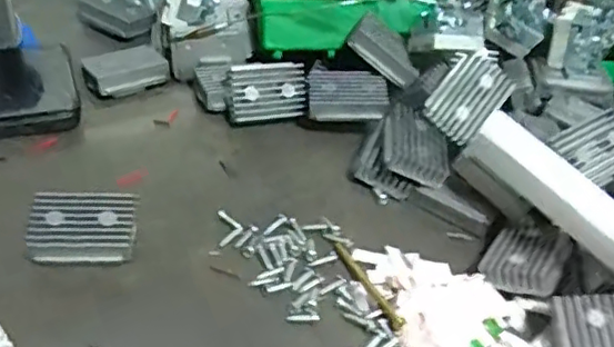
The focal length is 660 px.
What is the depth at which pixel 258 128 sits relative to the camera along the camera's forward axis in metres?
0.390

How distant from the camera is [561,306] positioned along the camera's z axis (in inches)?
11.45

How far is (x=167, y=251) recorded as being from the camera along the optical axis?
30.7 centimetres

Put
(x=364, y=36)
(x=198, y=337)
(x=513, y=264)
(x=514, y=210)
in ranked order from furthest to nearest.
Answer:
(x=364, y=36), (x=514, y=210), (x=513, y=264), (x=198, y=337)

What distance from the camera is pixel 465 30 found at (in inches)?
14.69

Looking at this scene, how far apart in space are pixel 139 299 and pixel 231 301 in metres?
0.040

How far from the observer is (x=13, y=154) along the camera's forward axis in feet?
1.134

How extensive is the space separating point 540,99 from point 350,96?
115mm

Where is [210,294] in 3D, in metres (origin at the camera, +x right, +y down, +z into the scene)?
(-0.043, 0.054, 0.295)

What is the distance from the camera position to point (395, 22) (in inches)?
16.18

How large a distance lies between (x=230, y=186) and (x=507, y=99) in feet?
0.540

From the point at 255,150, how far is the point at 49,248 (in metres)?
0.130

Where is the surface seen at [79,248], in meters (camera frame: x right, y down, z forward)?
(-0.101, 0.033, 0.292)

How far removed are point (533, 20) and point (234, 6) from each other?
0.193m

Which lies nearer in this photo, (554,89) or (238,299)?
(238,299)

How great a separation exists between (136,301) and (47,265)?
4.4 cm

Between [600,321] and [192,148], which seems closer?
[600,321]

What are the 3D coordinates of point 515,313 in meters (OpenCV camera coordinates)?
(0.098, 0.065, 0.307)

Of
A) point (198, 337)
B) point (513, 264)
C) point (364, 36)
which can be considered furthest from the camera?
point (364, 36)

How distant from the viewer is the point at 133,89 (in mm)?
394

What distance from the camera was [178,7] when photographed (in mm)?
407

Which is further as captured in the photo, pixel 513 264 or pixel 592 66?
pixel 592 66

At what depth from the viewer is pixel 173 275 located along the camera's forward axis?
0.298 meters
